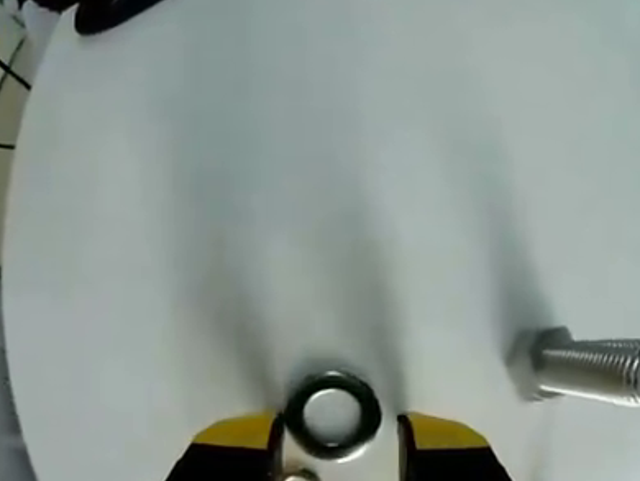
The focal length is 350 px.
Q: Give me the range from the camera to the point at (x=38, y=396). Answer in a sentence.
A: It's roughly 126 mm from the lens.
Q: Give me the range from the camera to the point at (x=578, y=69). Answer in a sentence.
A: It's roughly 165 mm from the lens.
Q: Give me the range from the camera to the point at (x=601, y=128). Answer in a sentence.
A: It's roughly 152 mm from the lens.
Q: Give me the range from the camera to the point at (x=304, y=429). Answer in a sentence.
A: It's roughly 119 mm from the lens.
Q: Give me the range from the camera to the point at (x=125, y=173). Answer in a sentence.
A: It's roughly 154 mm from the lens.
